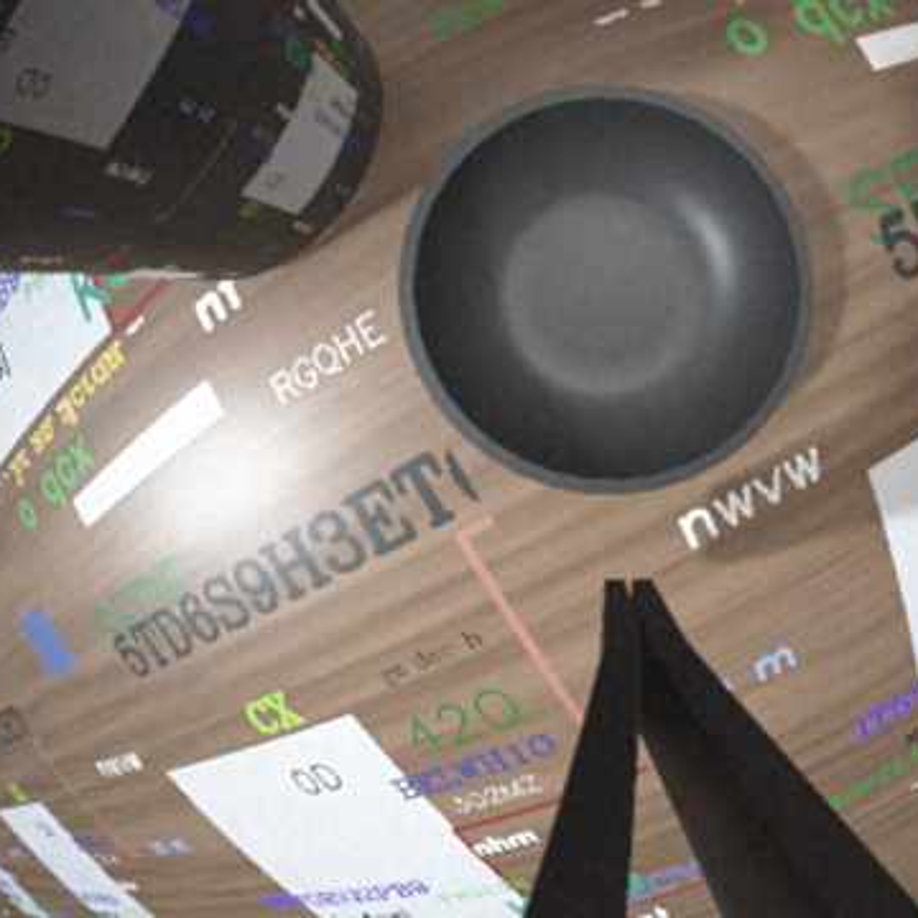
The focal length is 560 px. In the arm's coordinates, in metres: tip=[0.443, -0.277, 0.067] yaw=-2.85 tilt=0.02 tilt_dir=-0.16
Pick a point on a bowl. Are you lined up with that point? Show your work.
Bowl: at (605, 289)
Spot straight below the gripper: (612, 559)
Error right in the image ~ -0.003 m
Error up in the image ~ 0.063 m
Image right, in the arm's axes = (cos(yaw), sin(yaw)) = (cos(-2.85), sin(-2.85)) = (-0.958, -0.287)
Image up, in the arm's axes = (-sin(yaw), cos(yaw)) = (0.287, -0.958)
Move = error right * image right + error up * image up = -0.003 * (-0.958, -0.287) + 0.063 * (0.287, -0.958) = (0.021, -0.059) m
New position = tip + move = (0.443, -0.277) + (0.021, -0.059) = (0.464, -0.336) m
Length of the move = sqrt(0.021**2 + (-0.059)**2) = 0.063 m
Lined up (within 0.02 m)? 0.063 >= 0.02, so no
